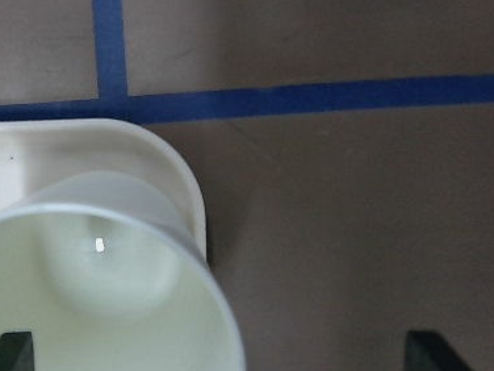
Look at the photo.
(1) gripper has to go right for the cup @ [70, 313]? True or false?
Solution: False
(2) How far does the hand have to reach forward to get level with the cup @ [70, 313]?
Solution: About 0.054 m
